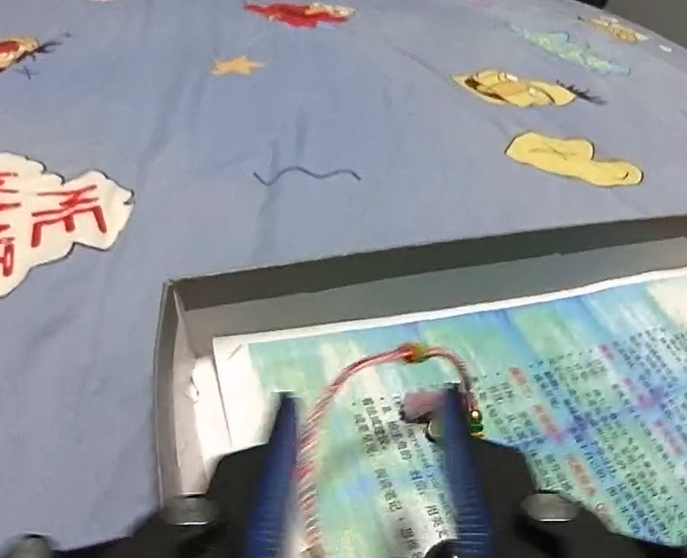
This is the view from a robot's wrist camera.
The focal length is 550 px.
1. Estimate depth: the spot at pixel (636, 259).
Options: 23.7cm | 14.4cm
23.7cm
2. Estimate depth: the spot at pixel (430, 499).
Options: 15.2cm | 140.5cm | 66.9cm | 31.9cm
15.2cm
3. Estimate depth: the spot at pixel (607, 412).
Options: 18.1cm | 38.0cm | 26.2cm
18.1cm
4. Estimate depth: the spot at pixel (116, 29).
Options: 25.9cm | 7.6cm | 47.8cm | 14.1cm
47.8cm
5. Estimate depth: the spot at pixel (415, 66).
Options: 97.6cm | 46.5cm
46.5cm
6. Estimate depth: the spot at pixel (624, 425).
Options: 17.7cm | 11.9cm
17.7cm
